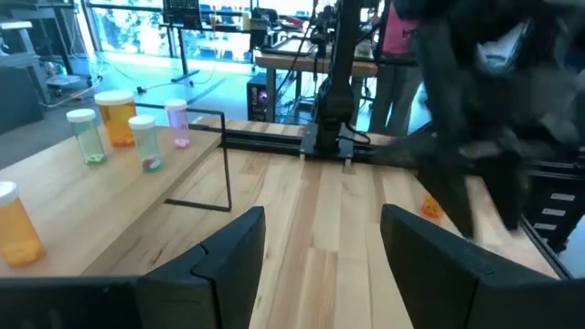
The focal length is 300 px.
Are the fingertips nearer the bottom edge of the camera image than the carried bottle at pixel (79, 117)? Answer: Yes.
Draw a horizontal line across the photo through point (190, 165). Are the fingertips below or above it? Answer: The fingertips appear below point (190, 165) in the photo.
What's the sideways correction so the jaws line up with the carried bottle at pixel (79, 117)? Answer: It comes to 25.1cm left.
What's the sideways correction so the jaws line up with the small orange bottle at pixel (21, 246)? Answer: It comes to 21.4cm left.
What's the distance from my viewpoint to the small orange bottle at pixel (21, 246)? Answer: Approximately 21.8cm.
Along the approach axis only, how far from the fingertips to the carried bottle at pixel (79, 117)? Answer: Something like 22.9cm.
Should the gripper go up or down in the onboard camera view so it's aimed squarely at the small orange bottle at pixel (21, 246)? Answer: Down from the camera's view.
